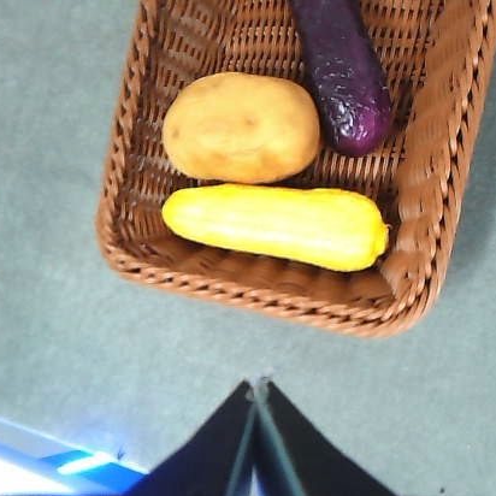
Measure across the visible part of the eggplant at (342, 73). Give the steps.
True span ≈ 4.0 cm
Opposite edges: (307, 82), (381, 64)
Apparent span = √((381 - 307)² + (82 - 64)²) = 76 px
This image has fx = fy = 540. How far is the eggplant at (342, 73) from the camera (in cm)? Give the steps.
Depth = focal length · true span / apparent span = 540 · 4.0 / 76 = 28.4 cm
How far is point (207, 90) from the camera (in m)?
0.291
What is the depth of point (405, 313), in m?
0.266
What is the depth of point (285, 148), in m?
0.285
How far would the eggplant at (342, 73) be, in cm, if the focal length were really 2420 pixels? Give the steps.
Depth = focal length · true span / apparent span = 2420 · 4.0 / 76 = 127.4 cm
